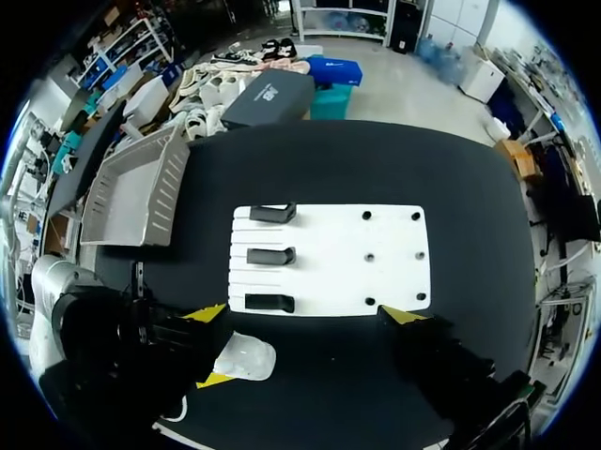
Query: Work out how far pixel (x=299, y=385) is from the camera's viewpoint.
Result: 9.3 in
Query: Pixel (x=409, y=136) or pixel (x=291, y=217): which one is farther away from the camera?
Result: pixel (x=409, y=136)
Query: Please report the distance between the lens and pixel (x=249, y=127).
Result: 13.8 in
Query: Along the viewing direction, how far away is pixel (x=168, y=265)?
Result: 11.6 in
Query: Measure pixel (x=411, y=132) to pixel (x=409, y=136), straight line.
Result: 0.6 in
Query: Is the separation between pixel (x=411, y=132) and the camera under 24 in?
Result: yes
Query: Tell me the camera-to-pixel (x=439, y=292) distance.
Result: 9.8 in
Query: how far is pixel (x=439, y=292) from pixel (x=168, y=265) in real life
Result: 18.1 in
